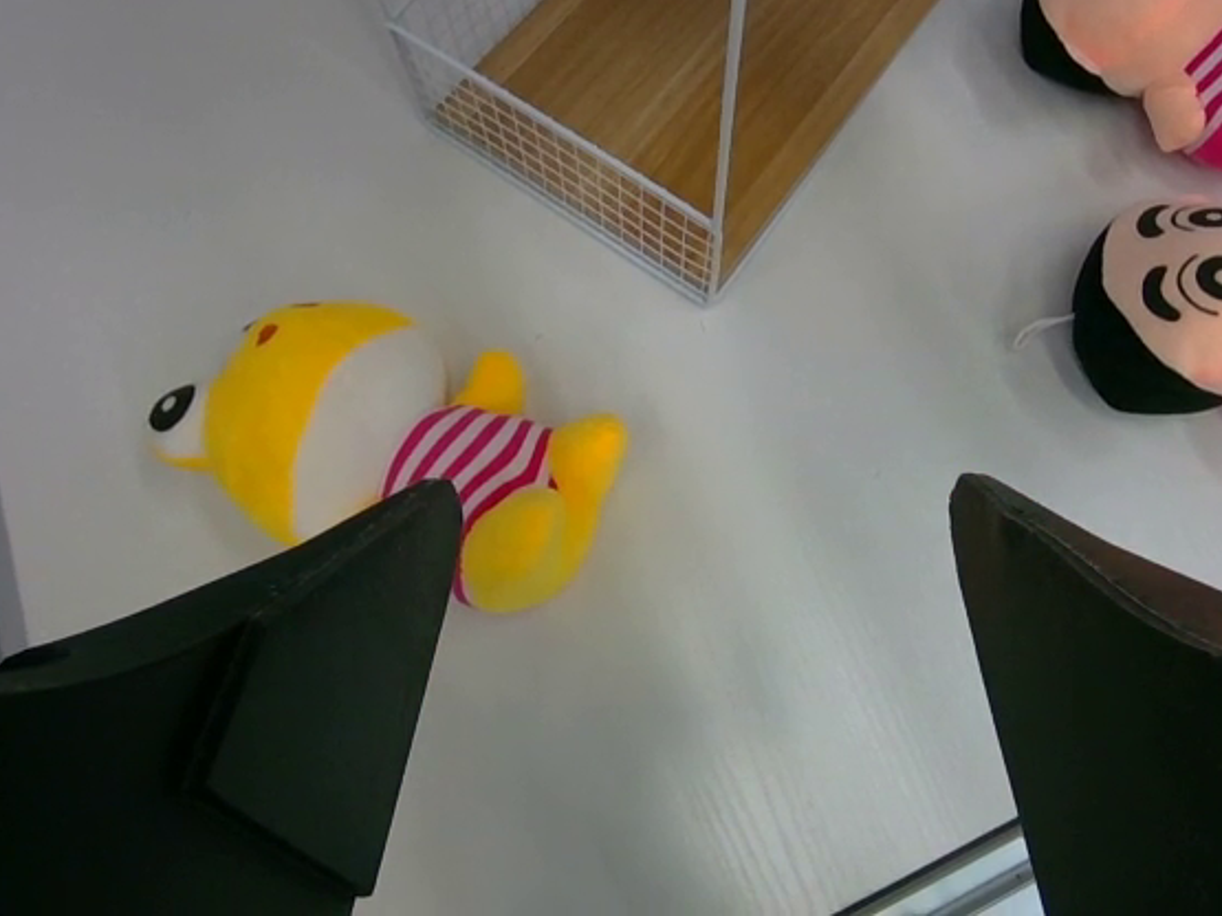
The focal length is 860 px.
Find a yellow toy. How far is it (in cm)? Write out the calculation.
Location: (324, 415)
Edges: (213, 381), (596, 519)
Size in the image = √((596 − 213)² + (519 − 381)²) = 407 px
Real size ≈ 17.2 cm
Distance from the camera = focal length × real size / size in the image = 860 × 17.2 / 407 = 36.3 cm
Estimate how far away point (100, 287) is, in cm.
44.9
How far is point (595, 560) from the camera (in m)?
0.411
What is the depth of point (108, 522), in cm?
40.9
